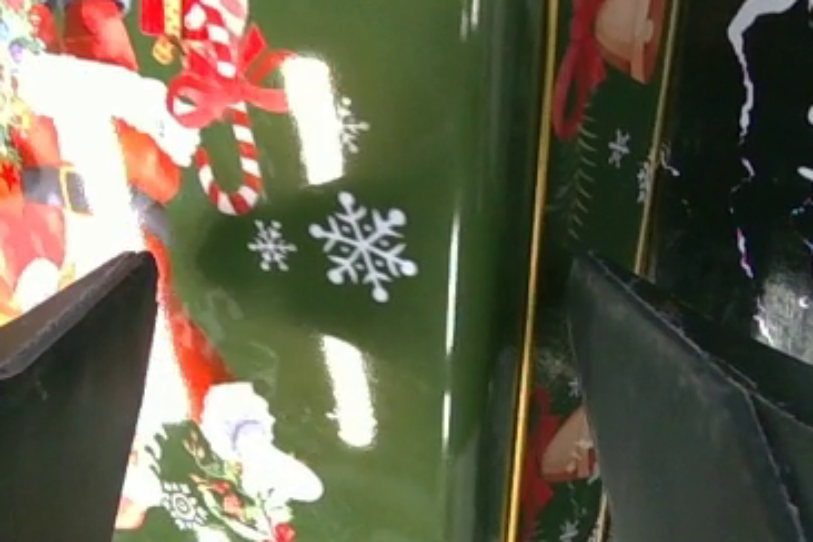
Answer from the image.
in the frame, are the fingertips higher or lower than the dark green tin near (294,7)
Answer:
lower
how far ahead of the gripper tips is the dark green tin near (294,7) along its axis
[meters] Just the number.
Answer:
0.02
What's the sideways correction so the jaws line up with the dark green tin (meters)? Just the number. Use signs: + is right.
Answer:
-0.01
